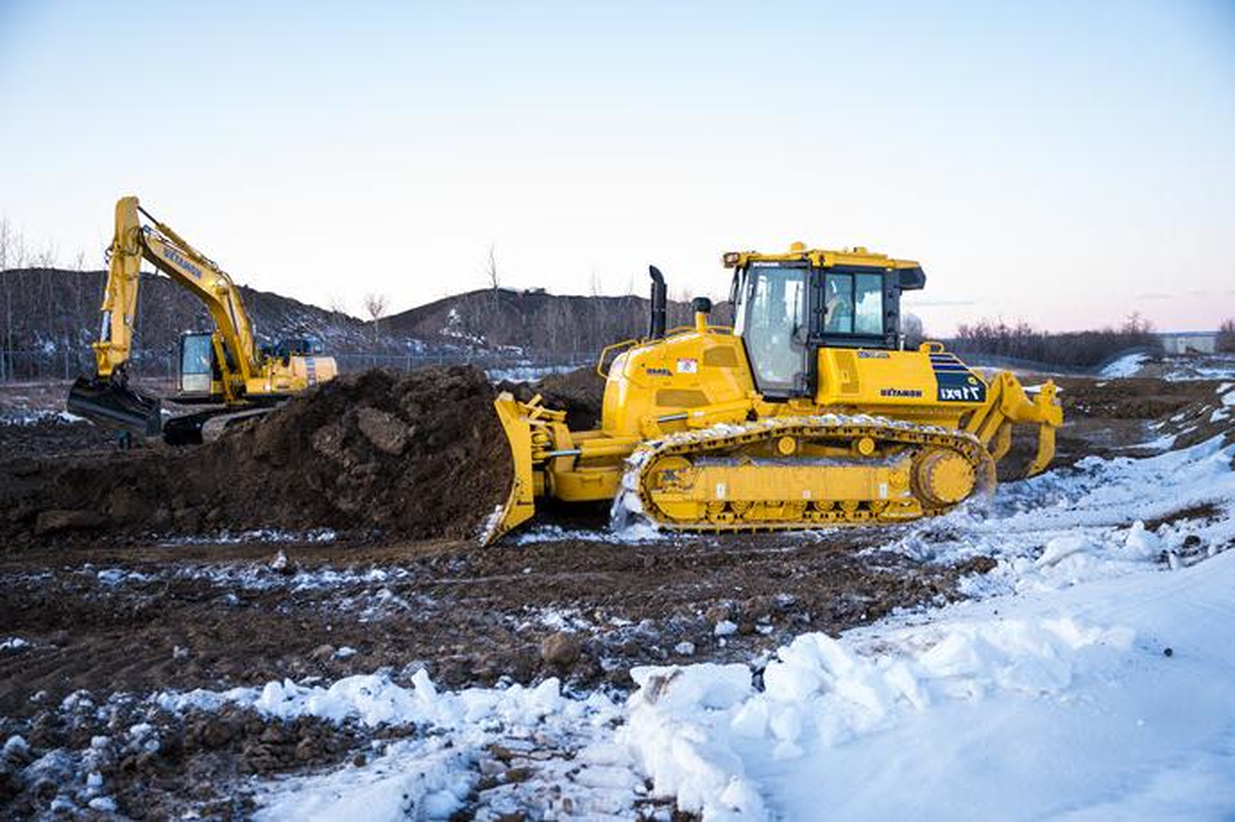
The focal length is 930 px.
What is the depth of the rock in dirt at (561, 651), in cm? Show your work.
Edge pixels: (540, 649), (581, 649)
Physical size ≈ 21.5 cm
Size in pixels = 581 - 540 = 41 px
Depth = focal length · physical size / size in pixels = 930 · 21.5 / 41 = 487.7 cm
